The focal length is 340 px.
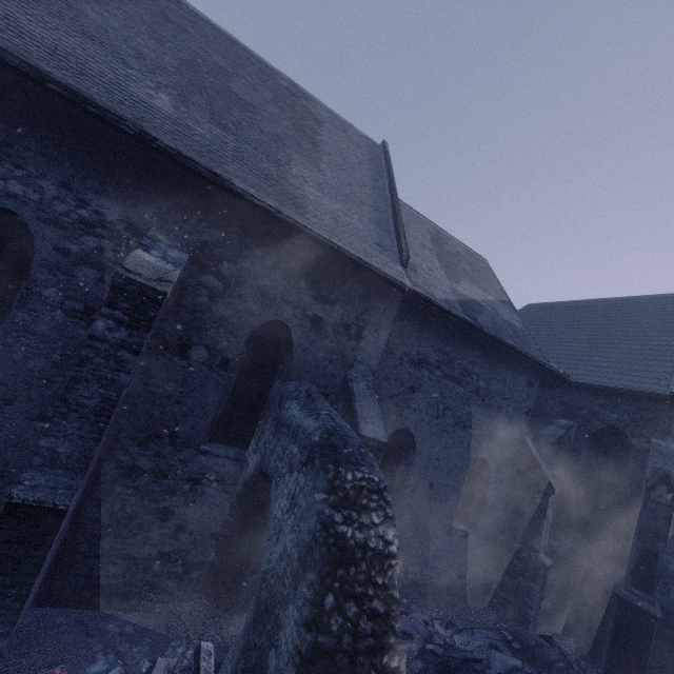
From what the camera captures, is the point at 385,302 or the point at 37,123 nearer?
the point at 37,123

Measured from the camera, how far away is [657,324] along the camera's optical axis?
39.1 ft

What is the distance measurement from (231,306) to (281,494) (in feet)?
11.5

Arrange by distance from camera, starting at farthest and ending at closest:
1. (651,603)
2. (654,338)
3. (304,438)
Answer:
(654,338), (651,603), (304,438)

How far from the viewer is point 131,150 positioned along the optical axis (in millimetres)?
5488

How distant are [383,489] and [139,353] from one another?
12.0ft

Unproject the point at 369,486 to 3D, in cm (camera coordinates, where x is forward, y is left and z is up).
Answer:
(354, -34, -157)

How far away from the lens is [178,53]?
7.66 meters

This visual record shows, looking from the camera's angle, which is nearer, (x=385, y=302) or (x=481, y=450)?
(x=385, y=302)

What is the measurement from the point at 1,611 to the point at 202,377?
3507 millimetres

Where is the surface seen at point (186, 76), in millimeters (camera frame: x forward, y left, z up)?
(7273, 3239, 5626)

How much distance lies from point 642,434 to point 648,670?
18.4ft

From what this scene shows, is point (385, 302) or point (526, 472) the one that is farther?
point (526, 472)

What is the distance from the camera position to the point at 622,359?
11.4 metres

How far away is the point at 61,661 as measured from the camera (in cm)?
428

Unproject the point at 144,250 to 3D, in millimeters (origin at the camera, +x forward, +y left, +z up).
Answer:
(5078, 2896, 1309)

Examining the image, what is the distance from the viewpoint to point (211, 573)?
19.7 feet

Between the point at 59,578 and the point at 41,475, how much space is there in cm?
236

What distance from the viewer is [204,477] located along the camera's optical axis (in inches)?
236

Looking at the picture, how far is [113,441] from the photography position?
17.7 ft

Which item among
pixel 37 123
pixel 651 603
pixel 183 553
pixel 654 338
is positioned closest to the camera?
pixel 37 123

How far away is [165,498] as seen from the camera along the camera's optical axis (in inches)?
226

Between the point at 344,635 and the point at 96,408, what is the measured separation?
3922mm
